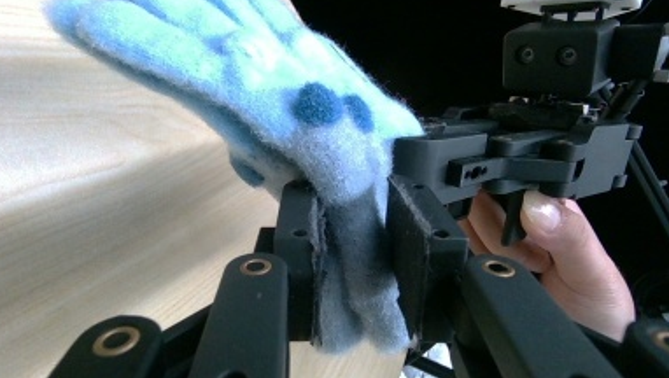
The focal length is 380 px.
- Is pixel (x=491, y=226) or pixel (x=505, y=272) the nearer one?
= pixel (x=505, y=272)
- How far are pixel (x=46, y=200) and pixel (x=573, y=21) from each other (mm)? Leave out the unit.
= 249
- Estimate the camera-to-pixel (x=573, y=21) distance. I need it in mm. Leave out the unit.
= 185
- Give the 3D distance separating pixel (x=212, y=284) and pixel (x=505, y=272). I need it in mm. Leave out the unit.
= 169
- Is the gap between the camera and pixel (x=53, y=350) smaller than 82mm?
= No.
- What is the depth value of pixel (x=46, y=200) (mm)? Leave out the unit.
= 148
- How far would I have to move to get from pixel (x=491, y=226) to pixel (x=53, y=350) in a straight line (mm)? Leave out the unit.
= 206
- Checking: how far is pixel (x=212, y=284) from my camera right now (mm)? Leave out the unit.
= 197
